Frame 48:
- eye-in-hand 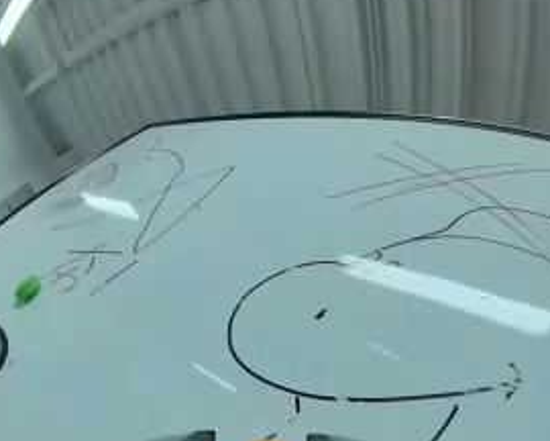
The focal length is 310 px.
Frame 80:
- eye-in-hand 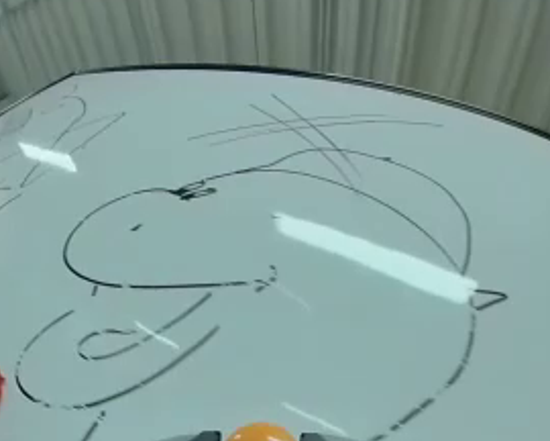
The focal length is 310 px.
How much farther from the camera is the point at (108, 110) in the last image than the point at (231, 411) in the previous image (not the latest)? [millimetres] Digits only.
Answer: 257
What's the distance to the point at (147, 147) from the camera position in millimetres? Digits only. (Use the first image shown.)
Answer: 521
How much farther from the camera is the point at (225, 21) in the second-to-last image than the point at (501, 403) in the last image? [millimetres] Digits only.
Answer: 1609
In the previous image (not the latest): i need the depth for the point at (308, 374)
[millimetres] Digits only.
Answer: 131
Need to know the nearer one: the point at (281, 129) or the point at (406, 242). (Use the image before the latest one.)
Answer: point at (406, 242)
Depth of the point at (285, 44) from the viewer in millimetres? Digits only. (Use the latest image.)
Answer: 1565
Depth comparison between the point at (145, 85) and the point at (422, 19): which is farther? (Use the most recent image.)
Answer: point at (422, 19)
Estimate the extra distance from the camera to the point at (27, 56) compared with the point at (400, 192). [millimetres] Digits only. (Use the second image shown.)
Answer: 2286
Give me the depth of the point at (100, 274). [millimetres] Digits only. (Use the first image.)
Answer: 235
